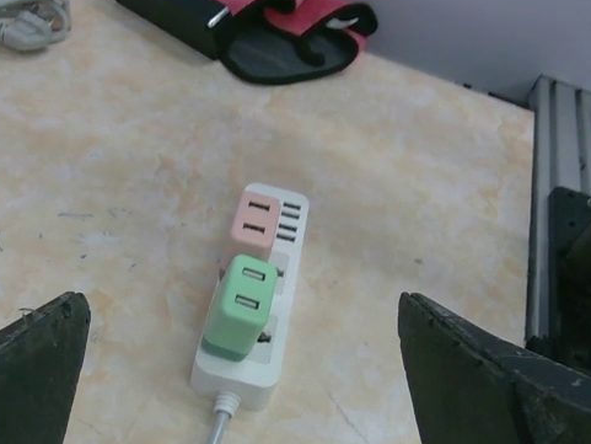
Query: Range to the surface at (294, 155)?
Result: 18.7 in
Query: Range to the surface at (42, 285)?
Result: 13.0 in
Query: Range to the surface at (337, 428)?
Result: 12.4 in
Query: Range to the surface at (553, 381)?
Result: 3.6 in
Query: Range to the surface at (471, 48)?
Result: 26.8 in
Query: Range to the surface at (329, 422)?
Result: 12.5 in
